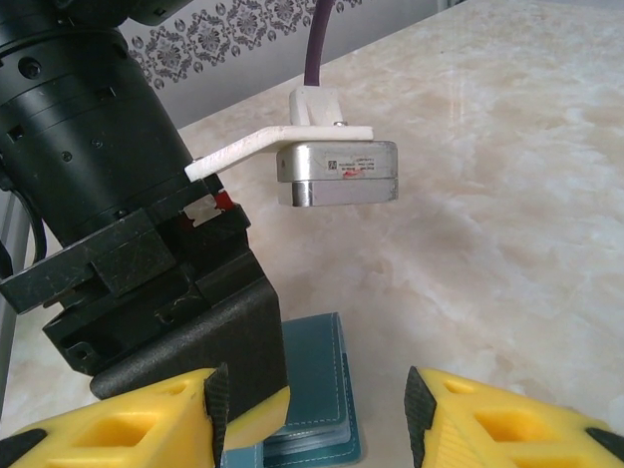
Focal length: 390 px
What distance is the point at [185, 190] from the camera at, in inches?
4.5 inches.
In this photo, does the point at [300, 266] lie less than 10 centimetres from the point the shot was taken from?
No.
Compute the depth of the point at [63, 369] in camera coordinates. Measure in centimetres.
26.7 centimetres.
